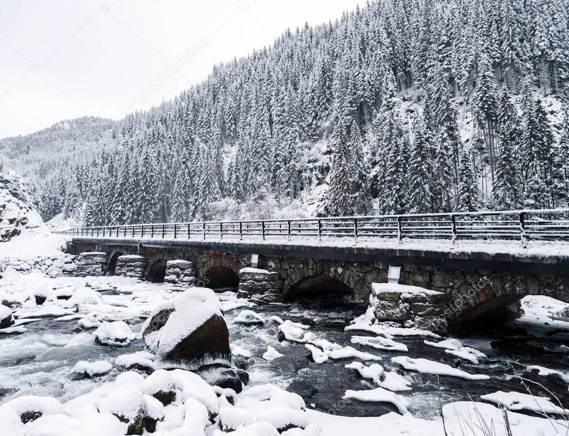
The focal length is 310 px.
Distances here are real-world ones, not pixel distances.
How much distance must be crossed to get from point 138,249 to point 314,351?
76.9 feet

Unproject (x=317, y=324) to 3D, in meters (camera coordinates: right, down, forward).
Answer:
(1.27, 4.18, 12.31)

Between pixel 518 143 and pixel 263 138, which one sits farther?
pixel 263 138

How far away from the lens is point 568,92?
5462 centimetres

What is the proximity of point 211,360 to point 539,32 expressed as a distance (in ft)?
276

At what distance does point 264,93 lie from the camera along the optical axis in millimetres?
66562

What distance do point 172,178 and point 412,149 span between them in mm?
54199

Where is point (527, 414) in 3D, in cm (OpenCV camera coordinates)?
(457, 369, 590)

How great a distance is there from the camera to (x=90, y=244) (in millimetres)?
37938

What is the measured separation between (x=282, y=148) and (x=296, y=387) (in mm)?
50311

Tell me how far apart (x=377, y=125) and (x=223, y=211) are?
95.1ft

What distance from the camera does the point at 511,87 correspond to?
199ft

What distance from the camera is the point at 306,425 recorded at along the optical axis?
5.21 meters

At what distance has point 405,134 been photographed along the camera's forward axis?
141 ft

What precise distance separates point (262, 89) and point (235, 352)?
229 feet

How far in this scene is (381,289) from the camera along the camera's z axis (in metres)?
10.5

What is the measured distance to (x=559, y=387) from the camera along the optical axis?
23.1ft

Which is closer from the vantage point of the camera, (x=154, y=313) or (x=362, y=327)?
(x=154, y=313)

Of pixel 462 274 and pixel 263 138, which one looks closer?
pixel 462 274

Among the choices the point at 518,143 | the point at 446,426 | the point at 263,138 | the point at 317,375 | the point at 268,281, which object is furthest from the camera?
the point at 263,138

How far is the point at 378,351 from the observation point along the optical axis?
29.5ft

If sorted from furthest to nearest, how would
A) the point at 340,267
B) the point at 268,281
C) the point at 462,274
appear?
1. the point at 268,281
2. the point at 340,267
3. the point at 462,274

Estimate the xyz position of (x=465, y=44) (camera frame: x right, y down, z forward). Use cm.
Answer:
(3233, -3089, 5597)
